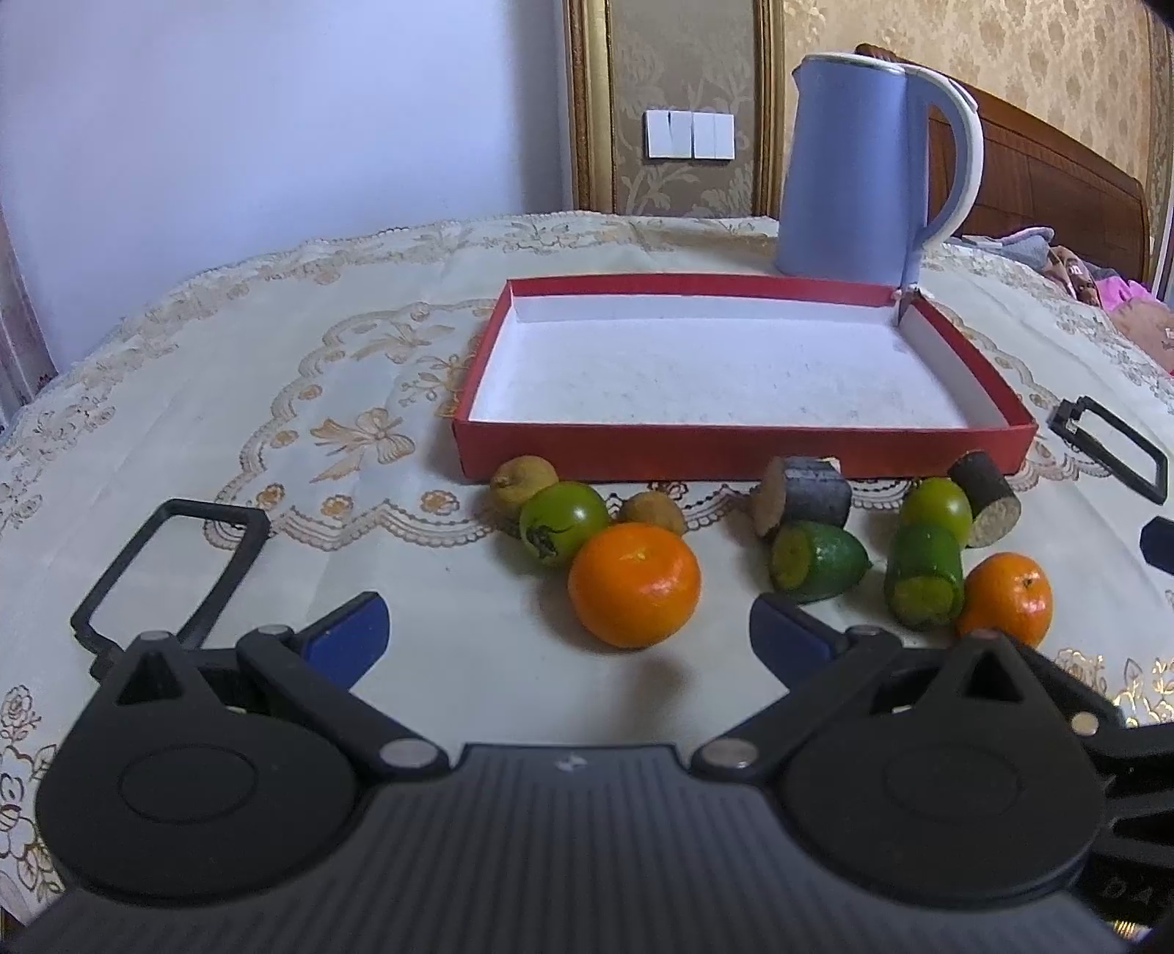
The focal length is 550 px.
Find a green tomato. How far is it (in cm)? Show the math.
Location: (564, 514)
Edges: (528, 549), (593, 489)
Size in the image = sqrt((593 - 528)**2 + (549 - 489)**2) = 88 px
True size ~ 3.4 cm
Distance = focal length * true size / size in the image = 550 * 3.4 / 88 = 21.2 cm
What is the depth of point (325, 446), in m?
0.290
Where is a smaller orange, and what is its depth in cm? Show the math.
Location: (633, 584)
Edges: (588, 630), (680, 538)
Size in the image = sqrt((680 - 588)**2 + (630 - 538)**2) = 130 px
True size ~ 4.4 cm
Distance = focal length * true size / size in the image = 550 * 4.4 / 130 = 18.6 cm
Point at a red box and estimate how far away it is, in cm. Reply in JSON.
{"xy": [617, 379], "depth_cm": 32.9}
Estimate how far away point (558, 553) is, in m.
0.201
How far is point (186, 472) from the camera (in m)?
0.278
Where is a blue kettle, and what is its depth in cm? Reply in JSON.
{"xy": [858, 177], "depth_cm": 38.4}
